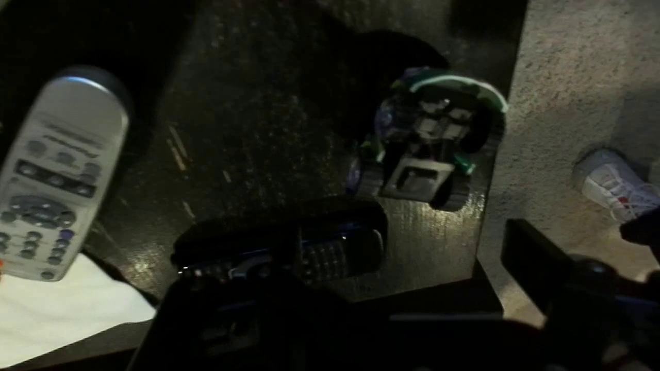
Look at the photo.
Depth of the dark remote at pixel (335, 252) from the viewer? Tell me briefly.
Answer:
Roughly 26.6cm from the viewpoint.
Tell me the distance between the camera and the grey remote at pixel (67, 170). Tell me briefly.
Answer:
Looks like 18.5cm.
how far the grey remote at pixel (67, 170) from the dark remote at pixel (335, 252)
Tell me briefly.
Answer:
16.4cm or so.
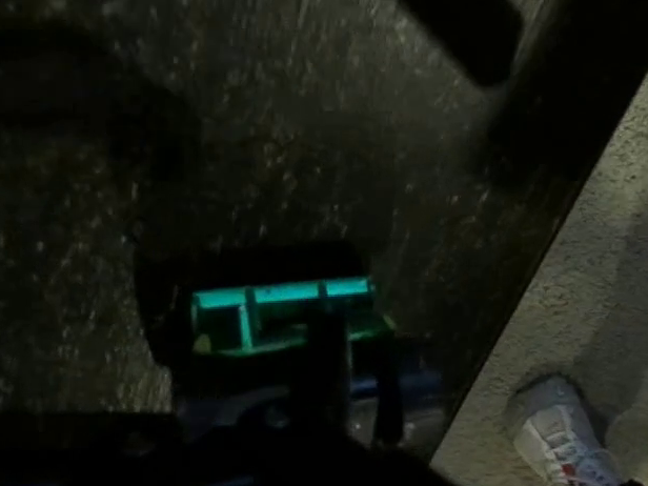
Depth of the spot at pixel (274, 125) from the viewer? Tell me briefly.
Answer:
Roughly 18.4cm from the viewpoint.
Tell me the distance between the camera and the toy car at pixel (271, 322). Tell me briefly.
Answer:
Looks like 20.3cm.
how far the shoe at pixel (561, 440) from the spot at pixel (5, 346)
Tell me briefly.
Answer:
82.8cm or so.
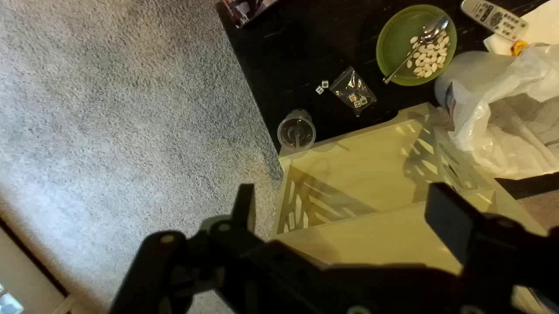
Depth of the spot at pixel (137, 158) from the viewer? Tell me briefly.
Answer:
Roughly 149.6cm from the viewpoint.
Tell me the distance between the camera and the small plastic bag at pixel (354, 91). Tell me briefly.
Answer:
Looks like 85.3cm.
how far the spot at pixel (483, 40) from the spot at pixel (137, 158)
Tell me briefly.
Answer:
139.5cm or so.
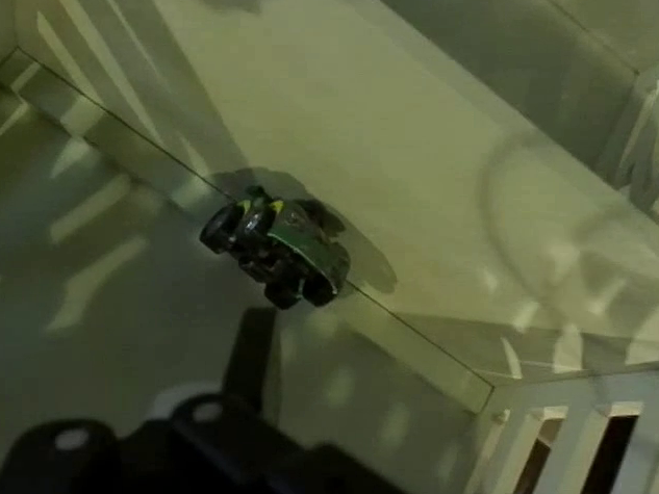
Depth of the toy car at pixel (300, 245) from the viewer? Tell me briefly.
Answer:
Roughly 38.5cm from the viewpoint.
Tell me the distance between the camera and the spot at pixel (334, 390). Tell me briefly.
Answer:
Looks like 49.1cm.
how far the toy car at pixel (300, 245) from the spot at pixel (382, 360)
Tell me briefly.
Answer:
15.1cm or so.
